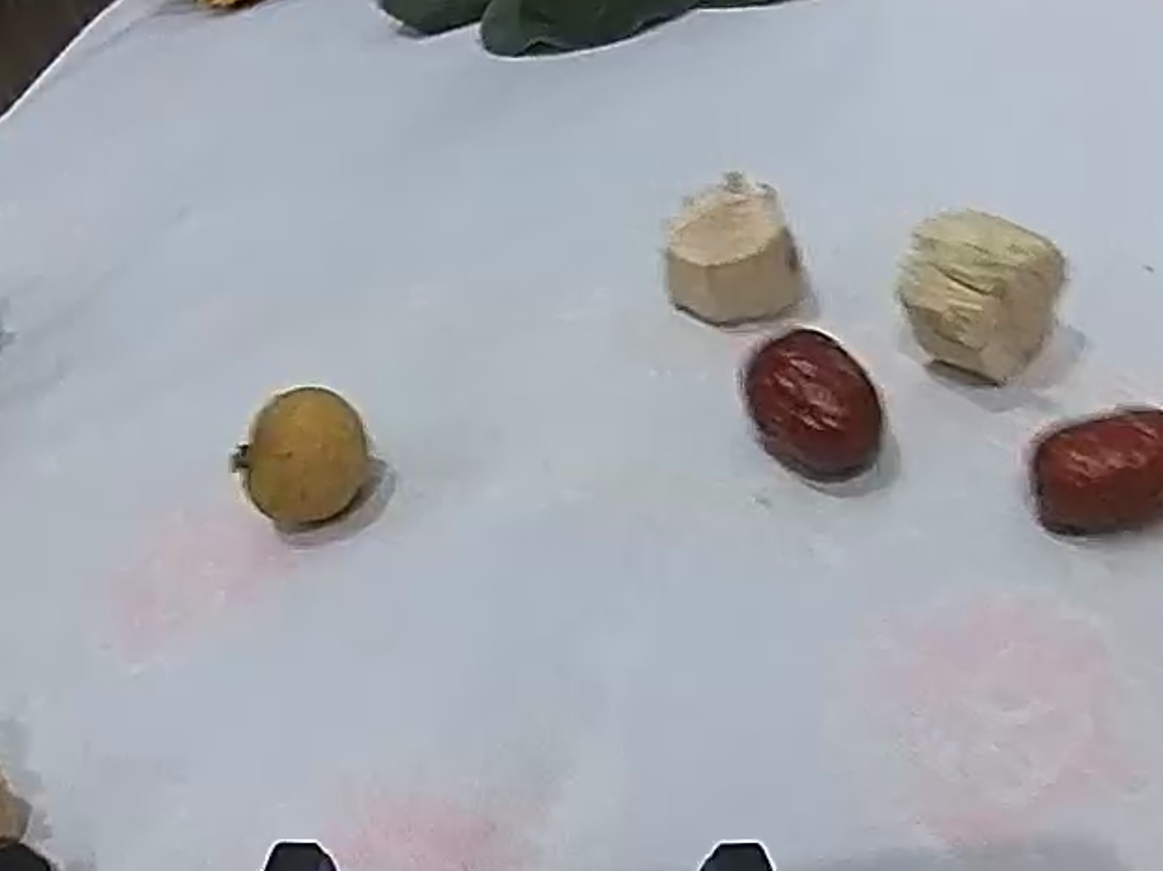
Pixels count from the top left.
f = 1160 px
1. Set the gripper width for the brown round fruit at column 816, row 404: how wide is it, in millimetres?
Approx. 21 mm
2. Range to the brown round fruit at column 816, row 404, in millimetres?
Approx. 182 mm
